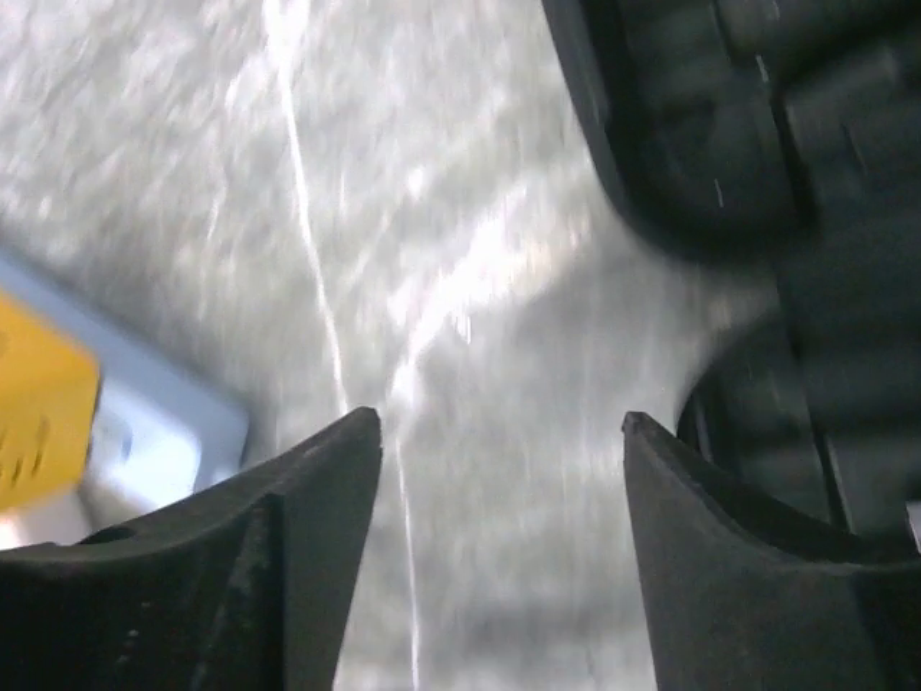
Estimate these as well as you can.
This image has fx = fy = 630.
Q: What's the along-axis gap between the gripper tips and the yellow cube adapter near [2, 377]? Answer in a sentence.
A: Along where the gripper points, the separation between its tips and the yellow cube adapter near [2, 377] is 30 mm.
Q: In which direction and by how much should the end effector translate sideways to align with the yellow cube adapter near [2, 377]? Answer in a sentence.
A: In the left-right direction, the yellow cube adapter near [2, 377] is displaced from the claw by 153 mm left.
